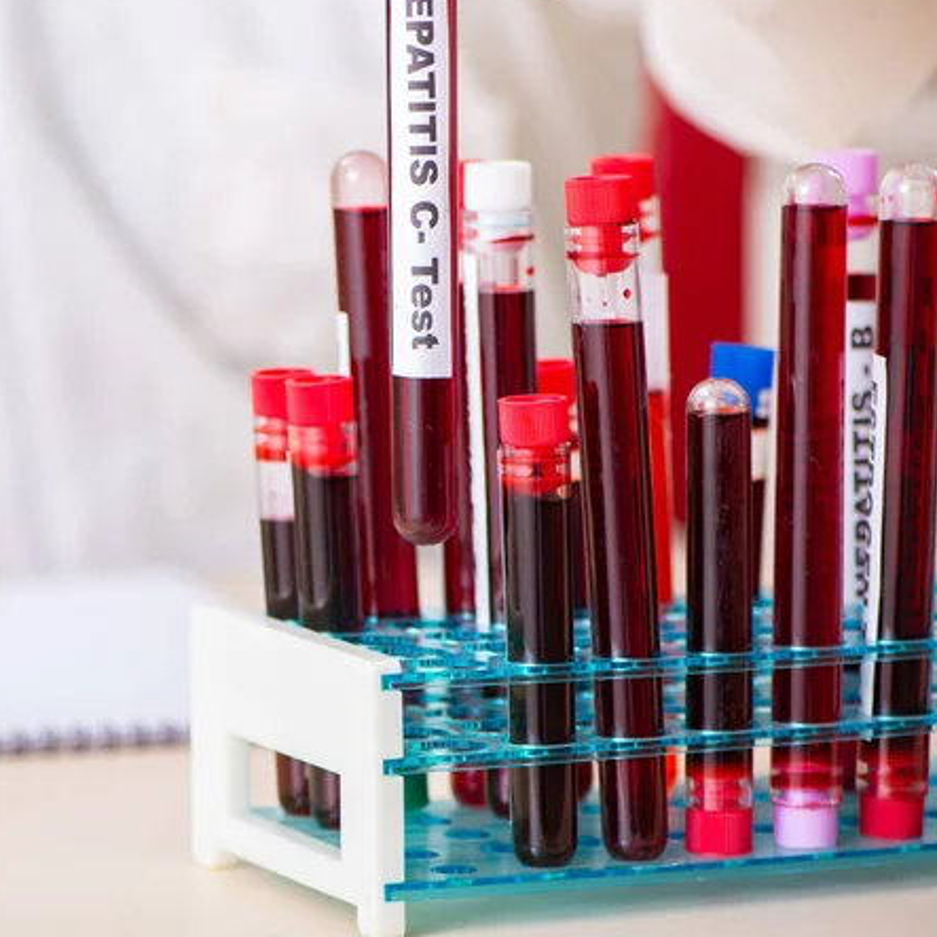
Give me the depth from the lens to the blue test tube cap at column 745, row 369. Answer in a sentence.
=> From the viewpoint of this photo, the blue test tube cap at column 745, row 369 is 75.2 centimeters away.
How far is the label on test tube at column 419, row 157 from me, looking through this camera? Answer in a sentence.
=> Seen from the camera, the label on test tube at column 419, row 157 lies at a depth of 67.5 centimeters.
